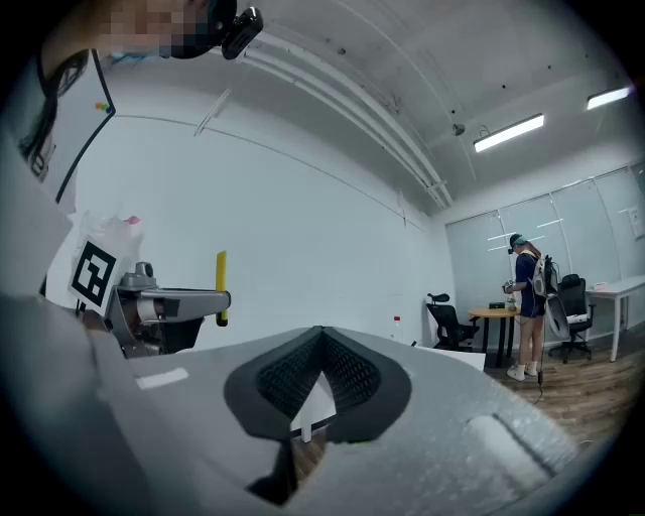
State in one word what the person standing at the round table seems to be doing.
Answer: Operating
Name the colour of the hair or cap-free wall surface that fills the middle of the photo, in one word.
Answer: White
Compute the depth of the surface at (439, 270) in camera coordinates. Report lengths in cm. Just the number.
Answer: 243.6
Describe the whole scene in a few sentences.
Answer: A dark, textured gripper is in the foreground above a pale grey surface, with a robotic arm part, a black-and-white square marker and a yellow upright object to the left. In the background, a person wearing a cap and a backpack stands by a small wooden table in a room with white walls and a wood-look floor. Office chairs and a white table are nearby, and strip lights hang from the ceiling.
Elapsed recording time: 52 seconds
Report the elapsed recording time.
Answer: The elapsed recording time is 52 seconds.
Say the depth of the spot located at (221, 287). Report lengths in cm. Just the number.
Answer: 17.2
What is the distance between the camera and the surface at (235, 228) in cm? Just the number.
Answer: 79.7
